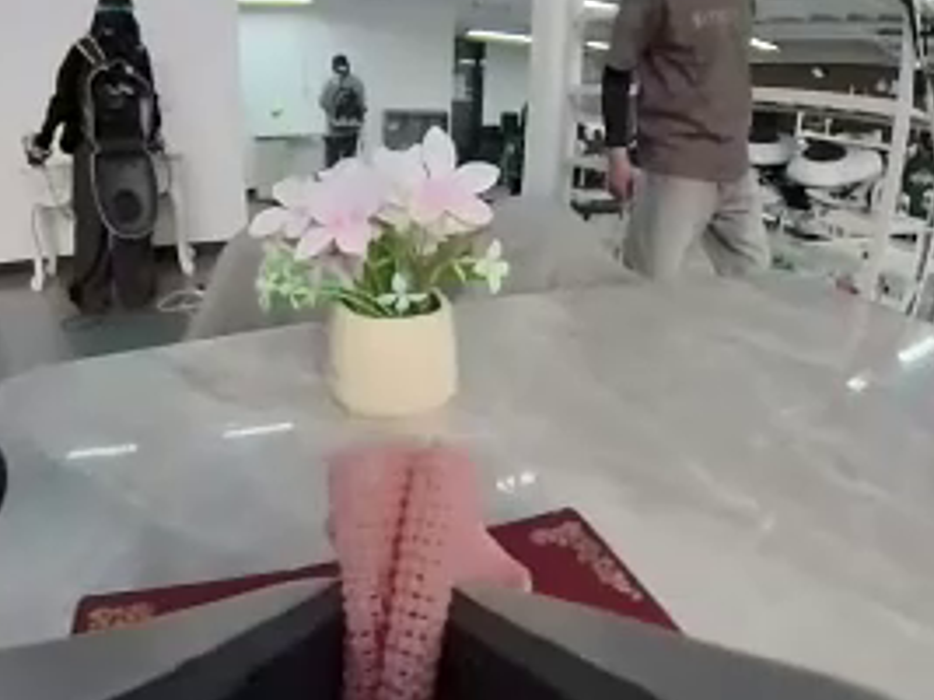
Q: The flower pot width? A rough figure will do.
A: 95 mm.
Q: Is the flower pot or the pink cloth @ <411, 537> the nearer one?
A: The pink cloth.
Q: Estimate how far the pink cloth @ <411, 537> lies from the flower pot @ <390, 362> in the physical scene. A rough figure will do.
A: 294 mm.
